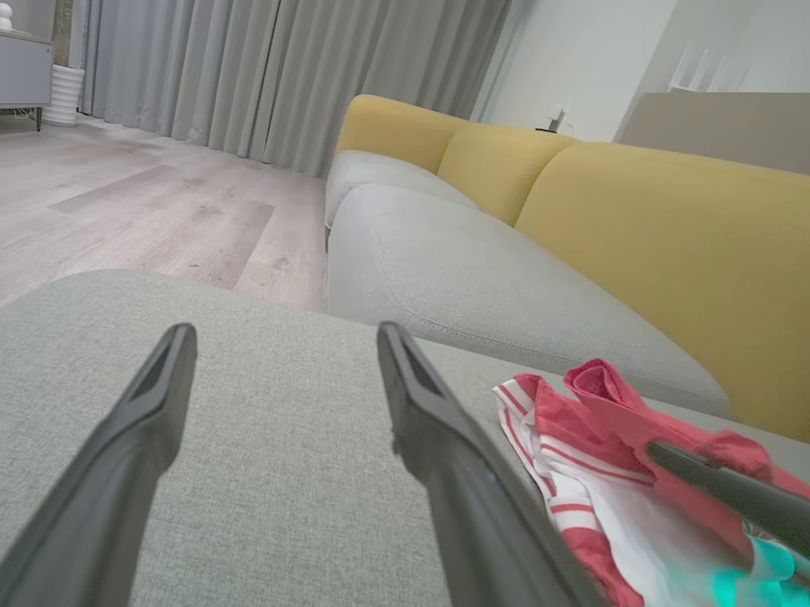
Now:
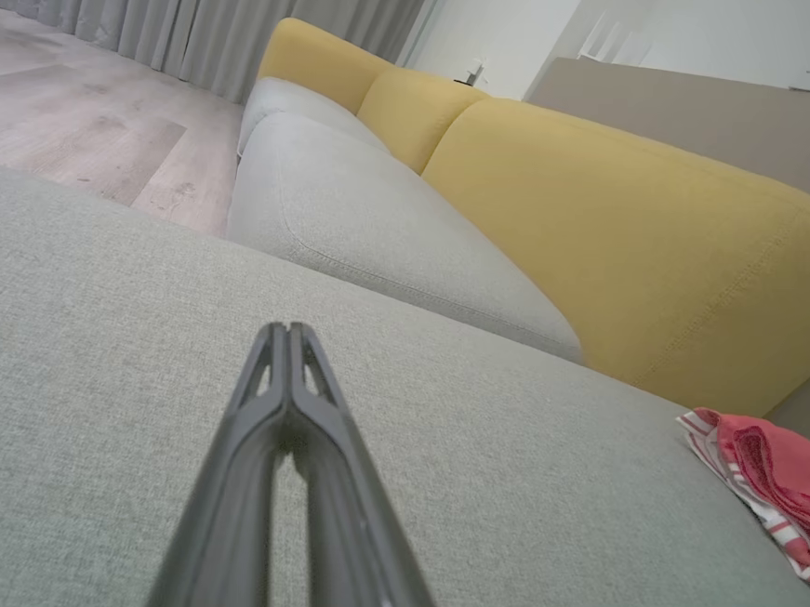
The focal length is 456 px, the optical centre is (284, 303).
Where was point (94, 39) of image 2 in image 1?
[187, 138]
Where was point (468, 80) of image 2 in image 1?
[550, 126]
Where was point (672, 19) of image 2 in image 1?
[768, 37]
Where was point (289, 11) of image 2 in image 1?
[360, 88]
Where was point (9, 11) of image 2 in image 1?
[117, 124]
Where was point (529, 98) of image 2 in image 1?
[621, 138]
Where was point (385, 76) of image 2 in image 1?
[462, 134]
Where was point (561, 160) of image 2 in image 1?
[670, 200]
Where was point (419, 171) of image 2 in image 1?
[512, 223]
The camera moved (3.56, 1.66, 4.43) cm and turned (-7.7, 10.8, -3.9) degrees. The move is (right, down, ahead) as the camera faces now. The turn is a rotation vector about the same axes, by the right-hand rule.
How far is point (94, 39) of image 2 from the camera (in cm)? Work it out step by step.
Match in image 1: (187, 138)
Lens distortion: small
Without the rotation = (187, 138) rotated by (7.7, -10.8, 3.9) degrees = (98, 41)
Parallax in x = 98 - 94 = 4 px, too small to triangulate
Estimated depth ≈ 312.8 cm
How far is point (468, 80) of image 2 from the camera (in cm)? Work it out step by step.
Match in image 1: (550, 126)
Lens distortion: small
Without the rotation = (550, 126) rotated by (7.7, -10.8, 3.9) degrees = (469, 87)
Parallax in y = 87 - 80 = 7 px, too small to triangulate
Estimated depth ≈ 215.7 cm
